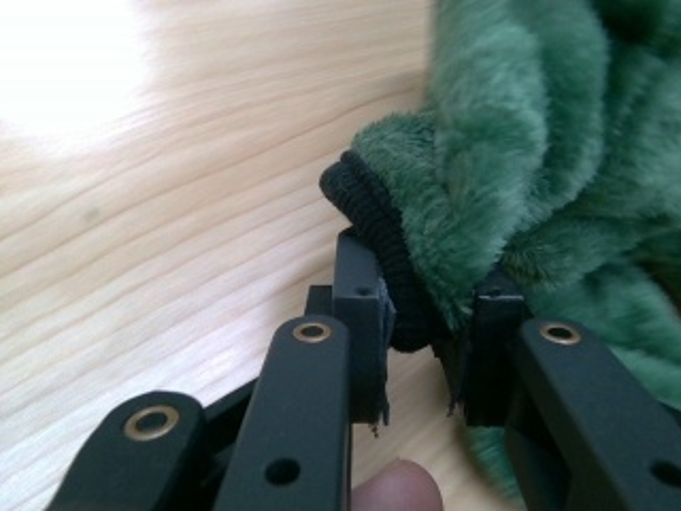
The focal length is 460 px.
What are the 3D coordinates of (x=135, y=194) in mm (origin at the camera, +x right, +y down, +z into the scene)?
(-55, -16, 127)

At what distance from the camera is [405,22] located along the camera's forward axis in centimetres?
22.2

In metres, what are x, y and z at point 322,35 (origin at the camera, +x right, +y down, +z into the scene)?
(-0.007, -0.093, 0.195)

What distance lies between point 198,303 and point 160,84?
80mm

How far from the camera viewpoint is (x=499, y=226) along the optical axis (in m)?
0.078

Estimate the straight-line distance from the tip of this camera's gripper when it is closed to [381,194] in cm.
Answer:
2.4

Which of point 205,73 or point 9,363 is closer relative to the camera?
point 9,363

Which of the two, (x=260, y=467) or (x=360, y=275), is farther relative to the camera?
(x=360, y=275)

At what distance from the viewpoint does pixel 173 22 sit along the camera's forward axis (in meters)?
0.171

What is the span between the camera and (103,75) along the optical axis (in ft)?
0.483

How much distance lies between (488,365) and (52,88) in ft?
0.468

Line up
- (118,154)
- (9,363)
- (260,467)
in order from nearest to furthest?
(260,467) < (9,363) < (118,154)

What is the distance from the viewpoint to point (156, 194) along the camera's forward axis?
0.129m

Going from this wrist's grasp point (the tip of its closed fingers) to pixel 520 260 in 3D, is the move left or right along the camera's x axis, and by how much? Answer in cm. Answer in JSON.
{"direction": "right", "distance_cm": 2.5}

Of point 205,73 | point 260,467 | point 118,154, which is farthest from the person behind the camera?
point 205,73

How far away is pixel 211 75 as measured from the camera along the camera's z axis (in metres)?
0.161

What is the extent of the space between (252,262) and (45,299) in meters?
0.047

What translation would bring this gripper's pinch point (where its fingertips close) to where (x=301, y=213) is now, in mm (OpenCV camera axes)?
(-26, -14, 29)

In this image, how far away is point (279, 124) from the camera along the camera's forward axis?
15.8 cm

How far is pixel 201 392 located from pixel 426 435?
5.5 centimetres

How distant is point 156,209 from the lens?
12.6 centimetres

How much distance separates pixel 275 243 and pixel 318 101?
6.7cm

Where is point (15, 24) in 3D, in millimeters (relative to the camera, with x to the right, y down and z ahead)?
(-102, -72, 148)

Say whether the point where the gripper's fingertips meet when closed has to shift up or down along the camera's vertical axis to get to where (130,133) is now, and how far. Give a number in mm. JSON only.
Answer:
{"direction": "up", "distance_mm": 38}

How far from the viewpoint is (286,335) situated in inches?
2.86

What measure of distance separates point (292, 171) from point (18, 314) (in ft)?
0.268
